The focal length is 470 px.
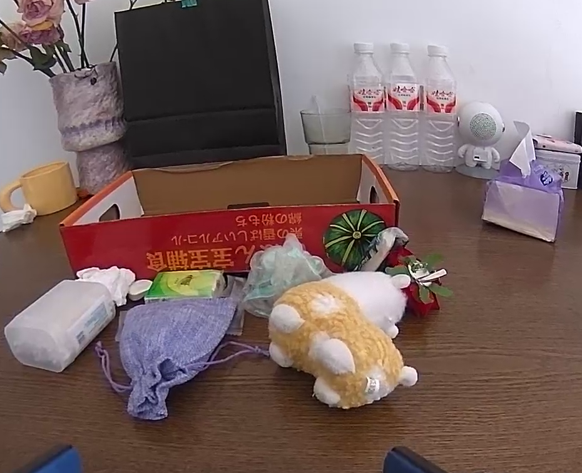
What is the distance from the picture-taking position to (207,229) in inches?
16.87

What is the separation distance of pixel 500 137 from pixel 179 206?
56.1 centimetres

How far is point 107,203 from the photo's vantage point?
548 millimetres

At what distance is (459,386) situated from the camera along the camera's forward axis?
305mm

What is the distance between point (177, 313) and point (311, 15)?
63.8 cm

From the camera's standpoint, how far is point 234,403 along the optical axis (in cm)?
30.0

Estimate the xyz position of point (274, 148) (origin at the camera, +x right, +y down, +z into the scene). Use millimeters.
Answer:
(-25, -145, 754)

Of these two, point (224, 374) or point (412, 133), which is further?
point (412, 133)

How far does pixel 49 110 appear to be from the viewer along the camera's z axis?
864mm

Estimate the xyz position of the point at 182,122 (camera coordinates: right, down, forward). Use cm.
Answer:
(-17.4, -19.5, 75.1)

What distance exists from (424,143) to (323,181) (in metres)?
0.263

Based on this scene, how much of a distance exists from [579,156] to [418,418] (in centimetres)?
69.5

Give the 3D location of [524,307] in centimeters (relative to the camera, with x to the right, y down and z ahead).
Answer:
(22.1, 5.5, 39.6)

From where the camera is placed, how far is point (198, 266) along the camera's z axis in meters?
0.446

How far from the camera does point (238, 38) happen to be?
0.691 m

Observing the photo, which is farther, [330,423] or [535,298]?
[535,298]

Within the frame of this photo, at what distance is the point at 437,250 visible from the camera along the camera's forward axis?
511 millimetres

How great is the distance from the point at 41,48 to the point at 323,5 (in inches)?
19.93

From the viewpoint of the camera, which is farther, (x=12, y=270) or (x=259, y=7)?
(x=259, y=7)

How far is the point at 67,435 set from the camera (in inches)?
10.69

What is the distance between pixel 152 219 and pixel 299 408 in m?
0.231

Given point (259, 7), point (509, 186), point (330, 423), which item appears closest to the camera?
point (330, 423)

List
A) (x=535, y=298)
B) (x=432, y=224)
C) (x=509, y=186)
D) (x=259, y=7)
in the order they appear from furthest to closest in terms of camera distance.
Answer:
(x=259, y=7) → (x=432, y=224) → (x=509, y=186) → (x=535, y=298)
